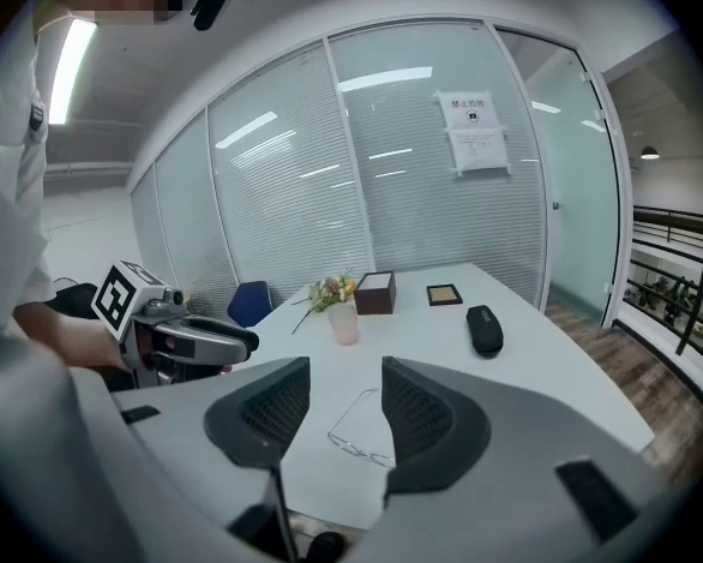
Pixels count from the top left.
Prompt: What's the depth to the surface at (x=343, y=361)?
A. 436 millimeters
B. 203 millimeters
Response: A

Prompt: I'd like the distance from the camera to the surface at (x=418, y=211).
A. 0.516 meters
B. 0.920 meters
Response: B

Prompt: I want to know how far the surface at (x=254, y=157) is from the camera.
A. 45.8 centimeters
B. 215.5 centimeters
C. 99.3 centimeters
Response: C

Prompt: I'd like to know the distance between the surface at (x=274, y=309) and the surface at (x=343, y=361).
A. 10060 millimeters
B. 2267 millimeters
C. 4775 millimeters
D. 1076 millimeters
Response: D

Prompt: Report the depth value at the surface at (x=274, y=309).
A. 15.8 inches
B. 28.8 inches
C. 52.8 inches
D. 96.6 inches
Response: C

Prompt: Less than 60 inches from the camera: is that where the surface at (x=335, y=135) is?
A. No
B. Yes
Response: B

